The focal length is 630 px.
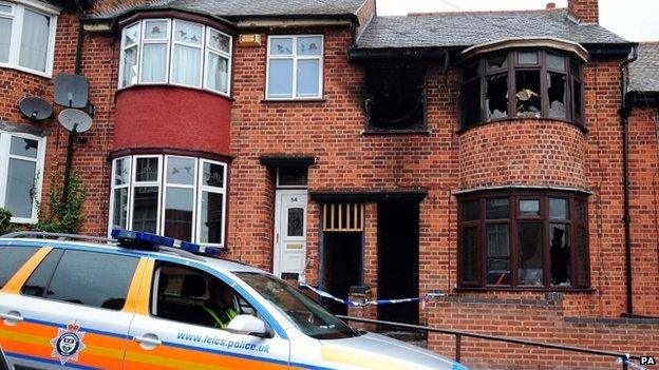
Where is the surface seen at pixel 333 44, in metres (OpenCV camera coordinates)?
(0.08, -3.07, 13.85)

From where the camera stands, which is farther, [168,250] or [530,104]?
[530,104]

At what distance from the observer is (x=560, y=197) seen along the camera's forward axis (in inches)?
483

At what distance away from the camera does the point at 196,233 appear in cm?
1284

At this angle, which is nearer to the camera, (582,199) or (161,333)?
(161,333)

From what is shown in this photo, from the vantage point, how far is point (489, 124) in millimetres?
12586

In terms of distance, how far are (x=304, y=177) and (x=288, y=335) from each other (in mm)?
9476

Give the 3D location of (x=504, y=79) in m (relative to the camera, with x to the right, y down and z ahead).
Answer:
(3.50, -2.11, 12.70)

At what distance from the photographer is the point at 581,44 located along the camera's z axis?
1304 centimetres

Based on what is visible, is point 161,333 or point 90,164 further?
point 90,164

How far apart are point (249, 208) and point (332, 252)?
2.09 meters

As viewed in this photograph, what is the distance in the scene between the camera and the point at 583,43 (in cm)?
1304

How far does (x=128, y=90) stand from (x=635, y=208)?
1066 centimetres

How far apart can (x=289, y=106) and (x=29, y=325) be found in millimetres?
9272

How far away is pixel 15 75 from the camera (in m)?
13.3

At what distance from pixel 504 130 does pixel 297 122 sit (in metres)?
4.30

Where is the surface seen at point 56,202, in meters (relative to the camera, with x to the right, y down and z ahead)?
(-5.71, 0.38, 13.27)

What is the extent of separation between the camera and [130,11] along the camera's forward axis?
13.4 m

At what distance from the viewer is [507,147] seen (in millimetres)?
12359

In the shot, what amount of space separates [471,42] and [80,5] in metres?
8.69

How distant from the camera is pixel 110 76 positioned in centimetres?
1402
